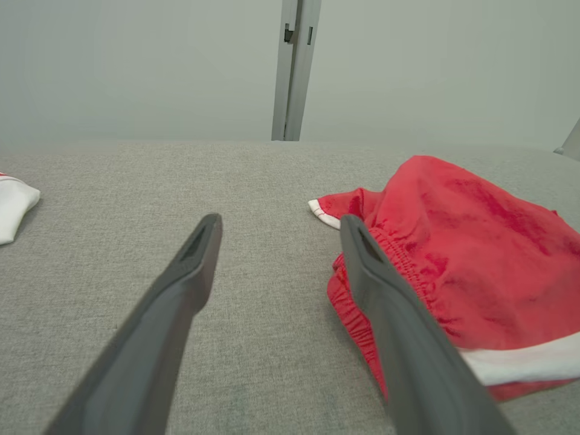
- extra depth of point column 460, row 48 over point column 70, row 127: 0.123 m
- camera range gap point column 495, row 171 over point column 265, row 345: 0.244 m
- point column 24, row 152 camera depth: 0.334 m
